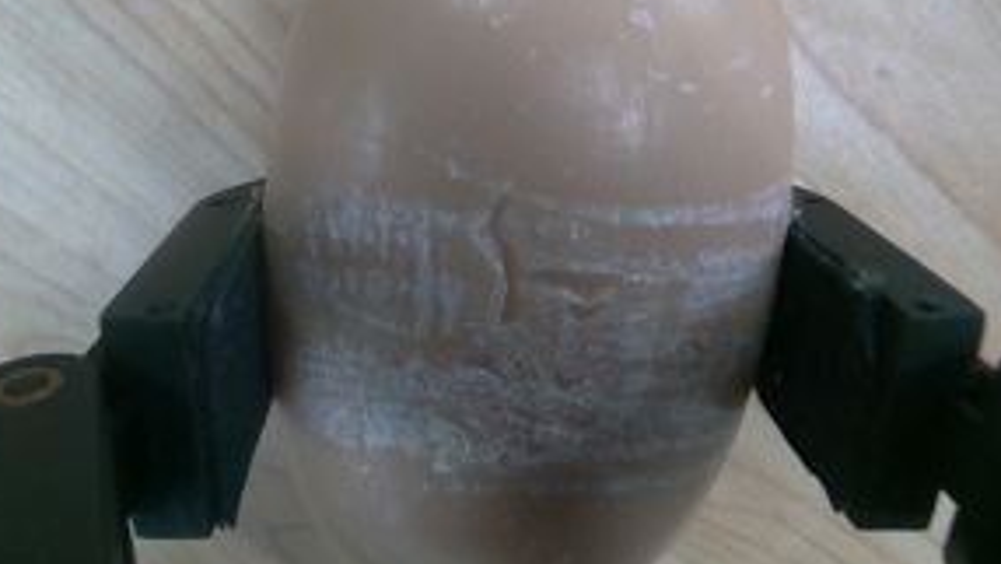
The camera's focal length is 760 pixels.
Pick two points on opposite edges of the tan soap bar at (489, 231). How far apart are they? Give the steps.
True size ≈ 5.4 cm
Opposite edges: (267, 231), (785, 231)
Size in the image = 785 − 267 = 518 px
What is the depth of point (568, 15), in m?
0.07
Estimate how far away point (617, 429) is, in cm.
7.6
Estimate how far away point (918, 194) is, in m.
0.11
